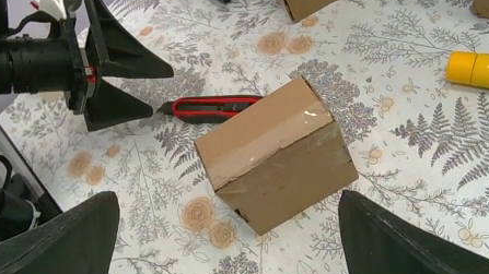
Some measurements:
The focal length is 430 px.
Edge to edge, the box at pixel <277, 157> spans 10.8cm.
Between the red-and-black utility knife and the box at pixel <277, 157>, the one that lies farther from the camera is the red-and-black utility knife.
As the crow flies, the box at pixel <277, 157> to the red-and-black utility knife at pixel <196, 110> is 20.2cm.
